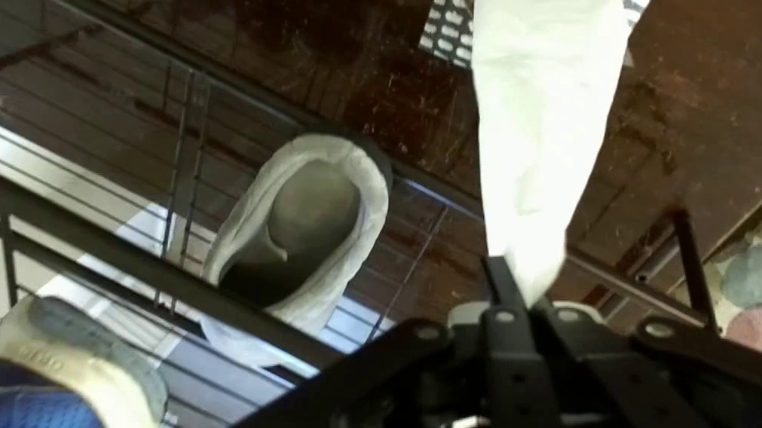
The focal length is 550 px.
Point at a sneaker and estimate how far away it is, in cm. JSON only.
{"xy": [299, 231], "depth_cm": 39.6}
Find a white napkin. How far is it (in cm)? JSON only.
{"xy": [540, 169], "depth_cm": 15.7}
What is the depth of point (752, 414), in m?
0.104
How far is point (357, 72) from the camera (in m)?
0.512
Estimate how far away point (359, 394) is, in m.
0.099
